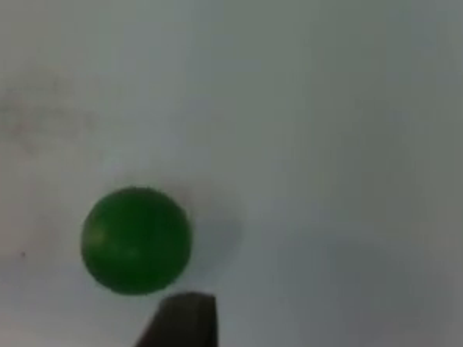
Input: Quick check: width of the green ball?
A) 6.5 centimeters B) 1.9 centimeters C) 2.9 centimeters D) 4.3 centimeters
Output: D)
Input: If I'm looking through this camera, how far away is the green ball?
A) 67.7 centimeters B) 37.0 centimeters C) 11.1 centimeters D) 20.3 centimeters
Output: B)
